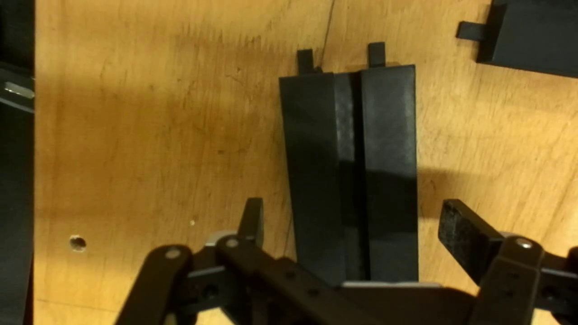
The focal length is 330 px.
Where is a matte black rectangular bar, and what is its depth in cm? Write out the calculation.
Location: (388, 82)
Edges: (365, 174), (416, 173)
Size in pixels = sqrt((416 - 365)^2 + (174 - 173)^2) = 51 px
Physical size ≈ 2.4 cm
Distance = focal length * physical size / size in pixels = 330 * 2.4 / 51 = 15.5 cm
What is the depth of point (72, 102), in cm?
17.2
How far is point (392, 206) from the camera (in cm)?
16.1
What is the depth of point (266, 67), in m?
0.17
